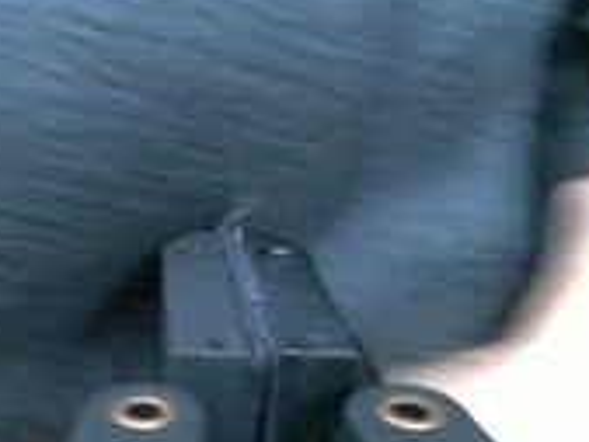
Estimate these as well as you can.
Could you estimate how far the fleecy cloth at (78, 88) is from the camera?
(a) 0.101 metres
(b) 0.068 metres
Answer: a
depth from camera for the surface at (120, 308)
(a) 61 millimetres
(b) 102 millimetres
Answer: b
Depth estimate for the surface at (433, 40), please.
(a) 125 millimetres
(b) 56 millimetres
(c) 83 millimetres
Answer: a
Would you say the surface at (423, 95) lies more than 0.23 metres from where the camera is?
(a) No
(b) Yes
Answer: a
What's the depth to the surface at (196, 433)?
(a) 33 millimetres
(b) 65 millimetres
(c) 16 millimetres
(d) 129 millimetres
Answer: b
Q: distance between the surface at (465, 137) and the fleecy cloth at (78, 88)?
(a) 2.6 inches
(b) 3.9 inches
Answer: a
